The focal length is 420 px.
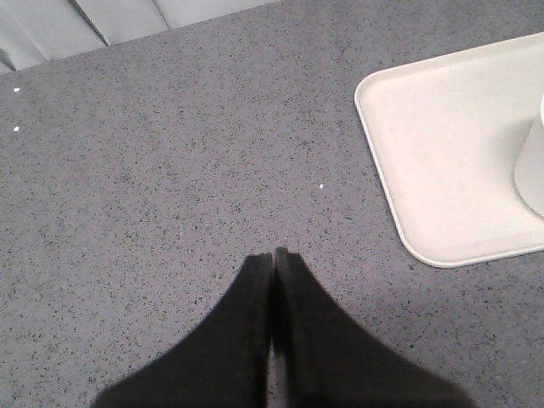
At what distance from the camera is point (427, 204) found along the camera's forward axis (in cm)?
36.3

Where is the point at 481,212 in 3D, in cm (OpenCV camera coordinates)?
(17.4, 2.3, 35.1)

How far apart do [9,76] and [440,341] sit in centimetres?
62.8

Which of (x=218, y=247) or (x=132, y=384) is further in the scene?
(x=218, y=247)

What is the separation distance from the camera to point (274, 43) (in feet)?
1.704

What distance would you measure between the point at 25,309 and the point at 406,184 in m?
0.369

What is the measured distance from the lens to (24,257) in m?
0.421

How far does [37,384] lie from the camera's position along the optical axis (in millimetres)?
349

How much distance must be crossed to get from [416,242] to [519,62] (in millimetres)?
230

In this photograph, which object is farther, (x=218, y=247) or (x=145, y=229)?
(x=145, y=229)

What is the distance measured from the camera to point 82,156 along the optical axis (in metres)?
0.480

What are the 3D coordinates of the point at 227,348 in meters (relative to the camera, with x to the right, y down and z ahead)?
(-0.008, 0.028, 0.071)

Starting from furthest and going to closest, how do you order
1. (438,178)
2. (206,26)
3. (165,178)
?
(206,26) > (165,178) > (438,178)

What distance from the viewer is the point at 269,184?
410 millimetres

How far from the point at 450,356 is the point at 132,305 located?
0.261 metres

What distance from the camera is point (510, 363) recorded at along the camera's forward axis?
0.291 metres

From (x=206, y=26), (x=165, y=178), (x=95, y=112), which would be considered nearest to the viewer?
(x=165, y=178)

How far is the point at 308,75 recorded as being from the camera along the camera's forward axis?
479 millimetres

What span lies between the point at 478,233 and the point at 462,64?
0.193 metres

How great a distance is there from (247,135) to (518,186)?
10.11 inches

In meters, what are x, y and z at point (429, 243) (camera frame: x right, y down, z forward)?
(0.129, 0.048, 0.344)

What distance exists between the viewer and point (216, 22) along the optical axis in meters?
0.565
